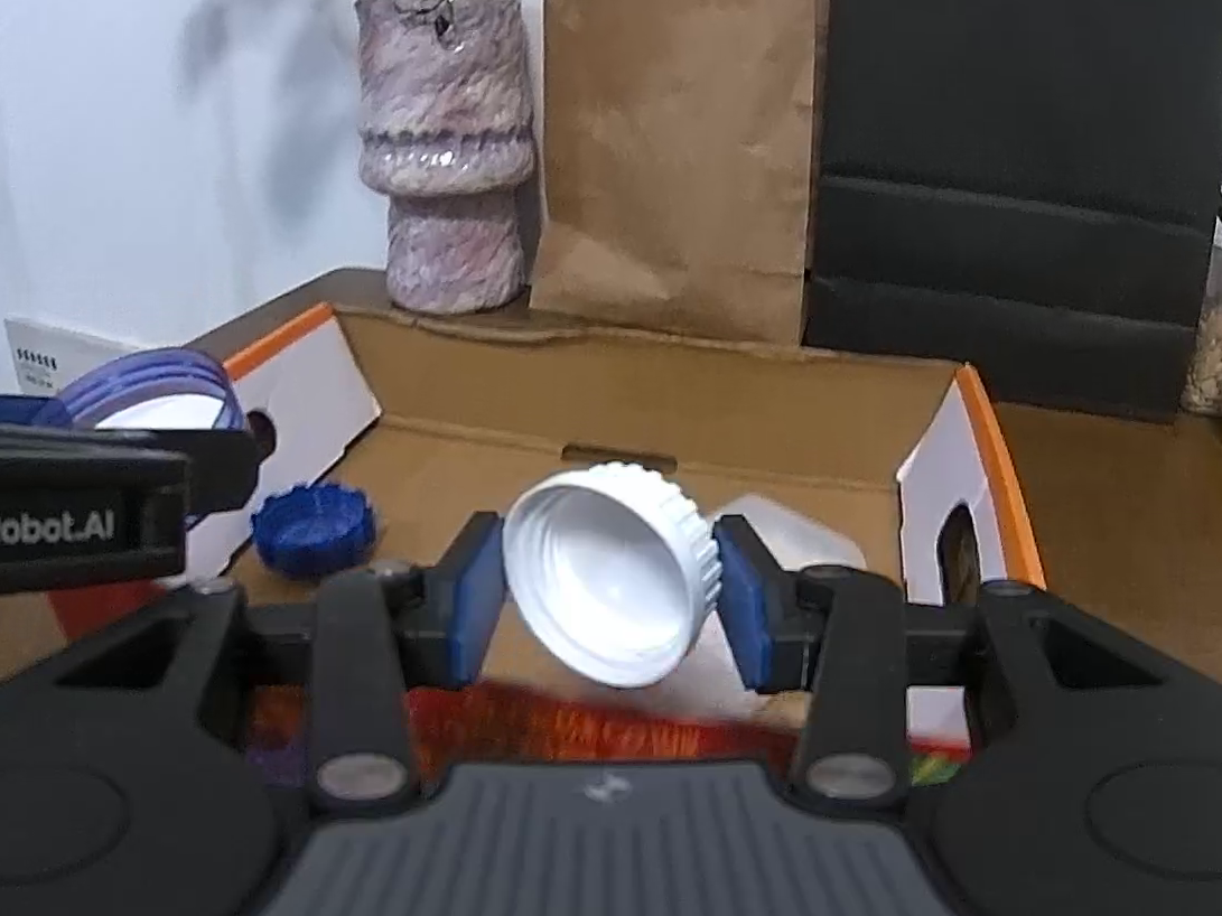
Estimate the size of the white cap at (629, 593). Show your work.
Real size ≈ 3.8 cm
Opposite edges: (552, 477), (677, 664)
Apparent size = √((677 − 552)² + (664 − 477)²) = 225 px
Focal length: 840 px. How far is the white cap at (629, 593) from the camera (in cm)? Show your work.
Depth = focal length × real size / apparent size = 840 × 3.8 / 225 = 14.2 cm
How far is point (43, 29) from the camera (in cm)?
85.6
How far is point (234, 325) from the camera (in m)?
0.62
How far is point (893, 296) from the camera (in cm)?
50.1
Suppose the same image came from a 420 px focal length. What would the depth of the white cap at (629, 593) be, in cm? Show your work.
Depth = focal length × real size / apparent size = 420 × 3.8 / 225 = 7.1 cm
